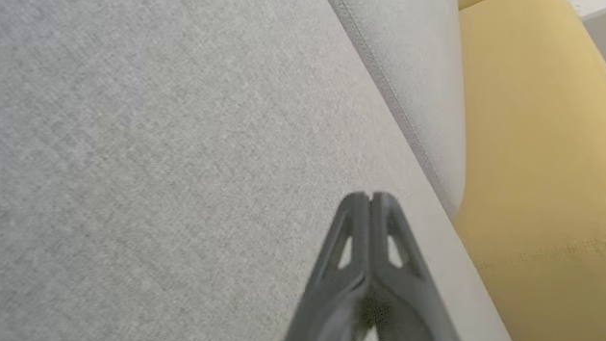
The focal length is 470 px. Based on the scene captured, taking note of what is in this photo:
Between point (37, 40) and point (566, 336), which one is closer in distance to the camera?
point (37, 40)

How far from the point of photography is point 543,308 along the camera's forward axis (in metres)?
0.75

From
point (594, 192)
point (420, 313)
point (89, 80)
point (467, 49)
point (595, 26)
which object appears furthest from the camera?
point (595, 26)

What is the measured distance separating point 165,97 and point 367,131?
0.652ft

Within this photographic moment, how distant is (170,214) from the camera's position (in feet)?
0.61

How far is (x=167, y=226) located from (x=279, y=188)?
2.86 inches

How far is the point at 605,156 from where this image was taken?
75.8 centimetres

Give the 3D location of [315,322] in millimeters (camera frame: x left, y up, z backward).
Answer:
(-2, -23, -71)

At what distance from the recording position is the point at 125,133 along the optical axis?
180mm

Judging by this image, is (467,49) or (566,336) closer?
(566,336)

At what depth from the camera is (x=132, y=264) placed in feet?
0.56

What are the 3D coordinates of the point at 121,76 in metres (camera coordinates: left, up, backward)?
(0.067, 0.035, -0.186)

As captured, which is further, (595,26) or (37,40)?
(595,26)

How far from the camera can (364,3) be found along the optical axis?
0.59 meters

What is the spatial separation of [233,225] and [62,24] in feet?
0.33

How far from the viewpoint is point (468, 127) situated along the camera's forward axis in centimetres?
101.7

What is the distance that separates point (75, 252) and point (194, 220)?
0.05m

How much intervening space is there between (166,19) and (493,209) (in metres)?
0.72

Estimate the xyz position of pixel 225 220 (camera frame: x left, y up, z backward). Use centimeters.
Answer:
(3.3, -2.1, -20.8)

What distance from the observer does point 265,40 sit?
0.28 m

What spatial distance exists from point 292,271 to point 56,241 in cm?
11.2

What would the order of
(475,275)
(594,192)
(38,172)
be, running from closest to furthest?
(38,172)
(475,275)
(594,192)

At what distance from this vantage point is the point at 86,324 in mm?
153
